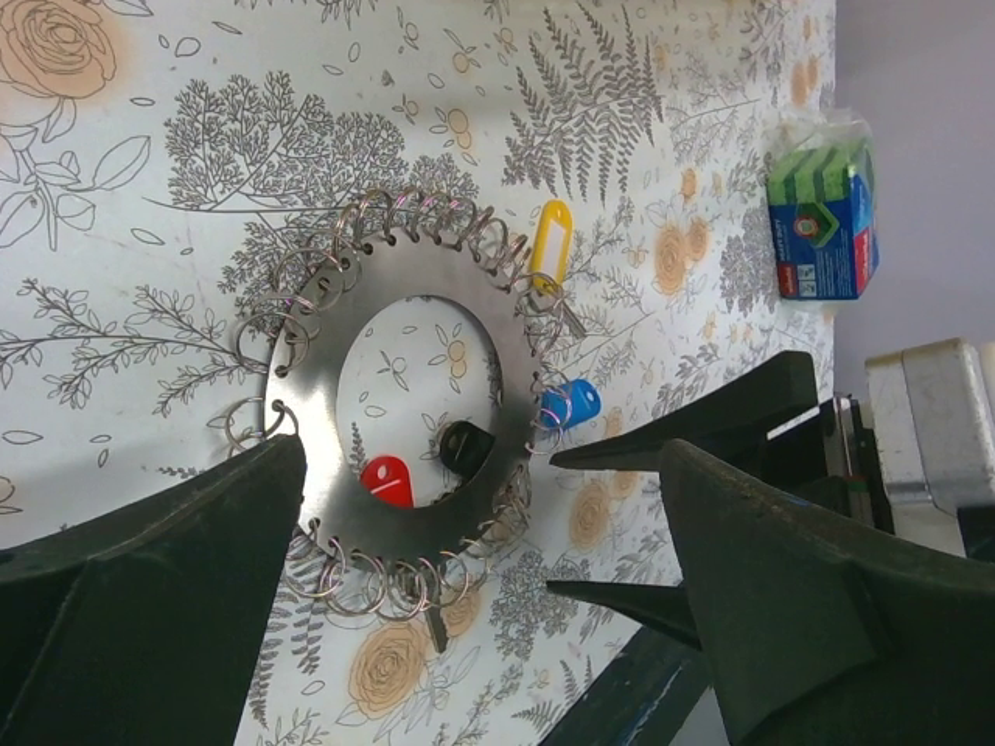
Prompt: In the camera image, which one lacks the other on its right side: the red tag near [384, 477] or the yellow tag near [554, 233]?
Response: the yellow tag

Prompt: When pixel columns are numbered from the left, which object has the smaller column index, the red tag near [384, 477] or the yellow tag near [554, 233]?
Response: the red tag

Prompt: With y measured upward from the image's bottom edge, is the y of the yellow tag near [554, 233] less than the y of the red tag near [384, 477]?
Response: no

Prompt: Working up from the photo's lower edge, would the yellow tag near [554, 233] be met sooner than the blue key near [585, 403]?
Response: no

